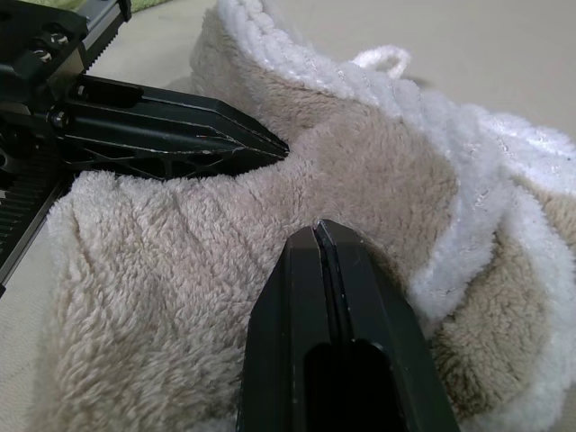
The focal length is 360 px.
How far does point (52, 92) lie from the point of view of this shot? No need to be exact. About 100 millimeters from the camera.
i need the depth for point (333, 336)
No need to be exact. Estimated at 60 millimeters.
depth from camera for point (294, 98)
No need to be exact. 114 millimeters, roughly.
